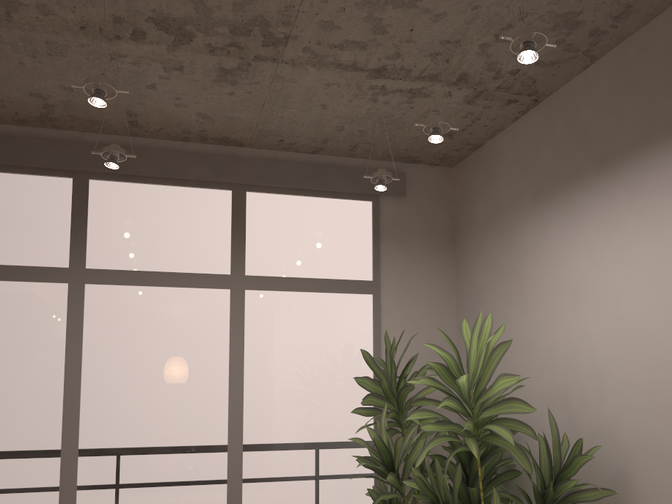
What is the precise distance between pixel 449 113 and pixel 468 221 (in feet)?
3.11

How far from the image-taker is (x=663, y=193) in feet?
9.42

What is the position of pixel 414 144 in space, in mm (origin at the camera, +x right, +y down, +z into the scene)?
(546, -739, 4556)

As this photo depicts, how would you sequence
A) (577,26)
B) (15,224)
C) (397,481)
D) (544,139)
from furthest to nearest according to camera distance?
(15,224), (544,139), (397,481), (577,26)

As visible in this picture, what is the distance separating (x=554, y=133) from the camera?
12.2 feet

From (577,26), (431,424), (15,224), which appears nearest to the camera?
(431,424)

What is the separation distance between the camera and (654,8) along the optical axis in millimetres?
2951

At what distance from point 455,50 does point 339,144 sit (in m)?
1.41

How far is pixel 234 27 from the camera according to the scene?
3122 millimetres

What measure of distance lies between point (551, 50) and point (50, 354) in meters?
3.37

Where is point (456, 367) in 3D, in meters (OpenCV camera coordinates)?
(0.57, 0.54, 2.99)

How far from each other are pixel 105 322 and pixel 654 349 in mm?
3184

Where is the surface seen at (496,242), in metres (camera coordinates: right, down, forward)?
(1.06, -0.06, 4.30)

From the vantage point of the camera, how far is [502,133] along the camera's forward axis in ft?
14.2

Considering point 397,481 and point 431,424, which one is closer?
point 431,424

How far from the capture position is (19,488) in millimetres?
3835

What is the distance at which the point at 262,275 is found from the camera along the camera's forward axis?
448 cm

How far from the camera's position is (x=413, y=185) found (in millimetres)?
4918

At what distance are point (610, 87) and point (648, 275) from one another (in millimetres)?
993

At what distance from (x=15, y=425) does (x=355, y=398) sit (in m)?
2.17

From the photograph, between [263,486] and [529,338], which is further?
[263,486]

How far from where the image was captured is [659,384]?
2.79m

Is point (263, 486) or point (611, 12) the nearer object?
point (611, 12)
